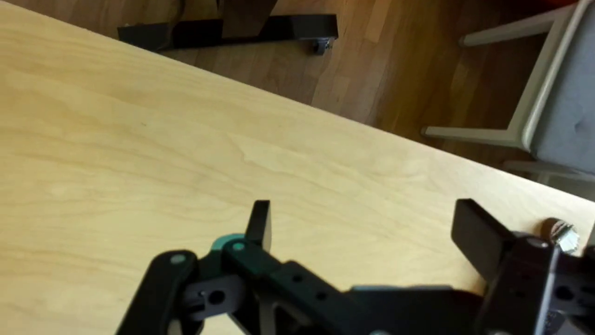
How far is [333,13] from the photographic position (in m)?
1.12

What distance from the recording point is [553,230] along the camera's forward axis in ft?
1.74

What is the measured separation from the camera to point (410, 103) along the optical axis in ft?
4.04

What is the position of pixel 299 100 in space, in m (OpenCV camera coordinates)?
(-0.002, -0.231, 1.134)

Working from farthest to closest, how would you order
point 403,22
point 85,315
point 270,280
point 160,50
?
1. point 403,22
2. point 160,50
3. point 85,315
4. point 270,280

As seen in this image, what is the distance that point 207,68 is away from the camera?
3.457ft

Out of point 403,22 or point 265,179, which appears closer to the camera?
point 265,179

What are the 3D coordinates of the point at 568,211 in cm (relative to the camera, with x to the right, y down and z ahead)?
(43.2, 6.7, 55.0)

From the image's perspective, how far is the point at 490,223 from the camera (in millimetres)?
132

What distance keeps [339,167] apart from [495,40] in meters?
0.99

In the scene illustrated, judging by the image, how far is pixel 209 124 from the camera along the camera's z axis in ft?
1.30

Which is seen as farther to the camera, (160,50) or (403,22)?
(403,22)

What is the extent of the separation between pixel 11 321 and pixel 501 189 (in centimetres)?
65.7

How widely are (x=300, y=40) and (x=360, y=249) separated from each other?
2.715 ft

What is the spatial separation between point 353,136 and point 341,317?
38.2 cm

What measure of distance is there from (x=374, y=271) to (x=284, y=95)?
2.493ft

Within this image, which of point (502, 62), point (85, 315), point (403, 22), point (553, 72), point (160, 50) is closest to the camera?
point (85, 315)

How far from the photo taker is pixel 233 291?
0.370 feet

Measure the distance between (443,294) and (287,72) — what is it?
3.542ft

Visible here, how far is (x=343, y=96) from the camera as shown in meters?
1.17

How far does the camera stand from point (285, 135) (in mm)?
422

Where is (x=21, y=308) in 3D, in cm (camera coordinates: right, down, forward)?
(-31.3, 15.5, 38.4)

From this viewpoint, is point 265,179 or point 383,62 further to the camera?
point 383,62
